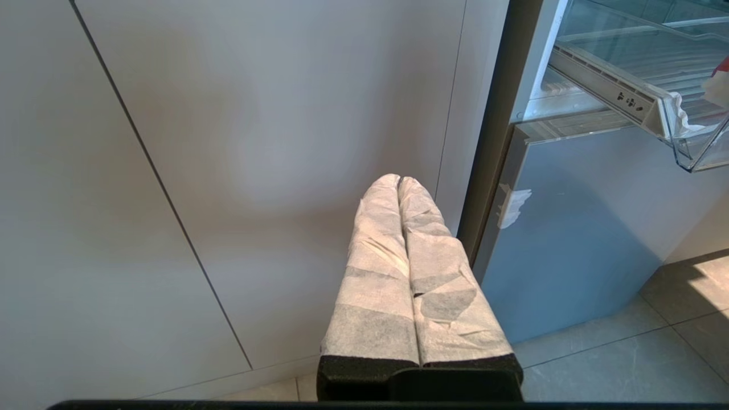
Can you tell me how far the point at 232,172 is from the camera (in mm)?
557

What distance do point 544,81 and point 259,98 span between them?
17.74 inches

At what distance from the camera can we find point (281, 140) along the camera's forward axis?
54.3cm

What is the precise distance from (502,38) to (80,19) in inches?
21.34

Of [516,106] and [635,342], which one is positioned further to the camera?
[635,342]

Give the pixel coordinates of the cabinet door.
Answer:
(227, 143)

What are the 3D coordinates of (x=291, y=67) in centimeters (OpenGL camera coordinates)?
(-9.2, 17.8, -47.7)

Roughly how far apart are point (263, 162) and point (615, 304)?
1.186 m

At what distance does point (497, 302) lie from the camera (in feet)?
3.019

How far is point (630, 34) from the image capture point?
638 millimetres

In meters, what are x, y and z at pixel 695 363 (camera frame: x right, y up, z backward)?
(1.007, -0.478, -1.121)

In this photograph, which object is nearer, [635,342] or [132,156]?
[132,156]

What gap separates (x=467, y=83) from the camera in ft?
1.877

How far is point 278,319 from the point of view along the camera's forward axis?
2.802 ft

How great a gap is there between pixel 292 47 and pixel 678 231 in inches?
41.08

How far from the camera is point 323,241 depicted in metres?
0.715

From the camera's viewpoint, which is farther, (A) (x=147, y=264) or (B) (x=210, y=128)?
(A) (x=147, y=264)

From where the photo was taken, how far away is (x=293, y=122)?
1.740 feet
